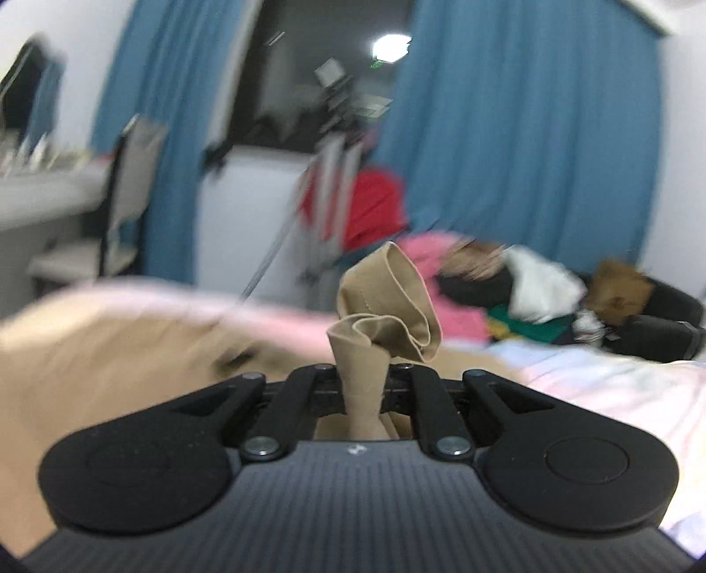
| pixel (499, 57) depth estimate | 1100 millimetres |
| measured depth of pixel (520, 163) | 1239 millimetres |
| estimated depth of pixel (406, 138) | 1214 millimetres |
| depth of pixel (168, 89) | 1118 millimetres |
| depth to pixel (553, 120) | 1169 millimetres |
| pixel (169, 195) camera distance | 1231 millimetres |
| line length pixel (406, 138) to pixel (168, 89) | 1087 millimetres |
| distance from camera to pixel (606, 278) | 1169 millimetres |
